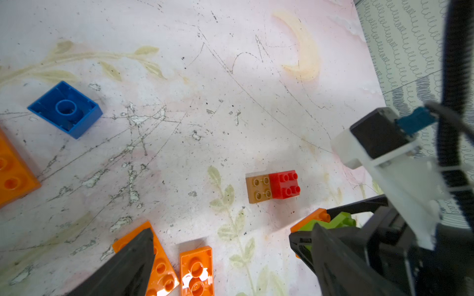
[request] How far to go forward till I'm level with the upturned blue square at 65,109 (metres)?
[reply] Approx. 0.077 metres.
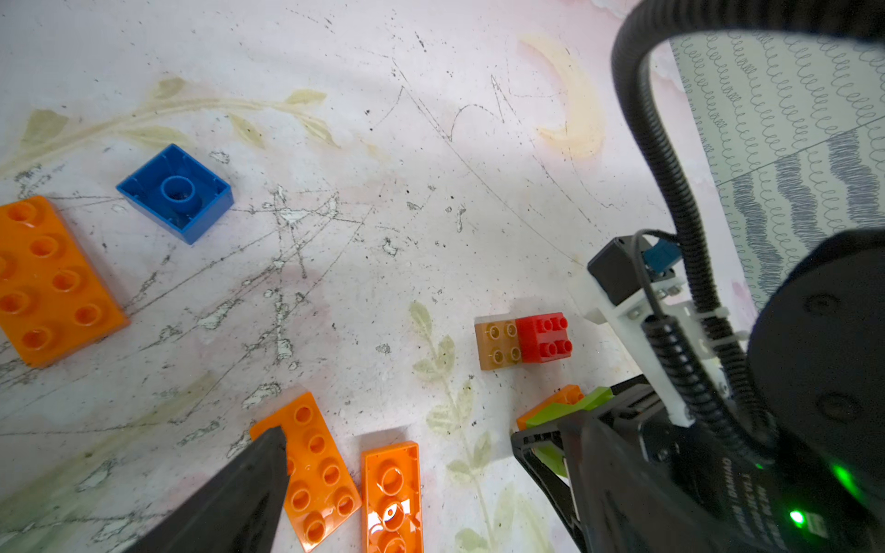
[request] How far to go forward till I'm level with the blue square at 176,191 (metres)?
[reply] Approx. 0.094 metres.
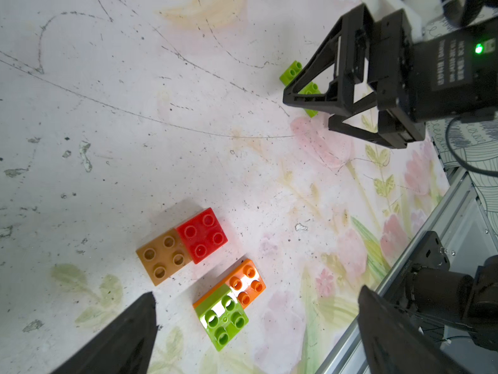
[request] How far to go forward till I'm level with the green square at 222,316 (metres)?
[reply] Approx. 0.047 metres.
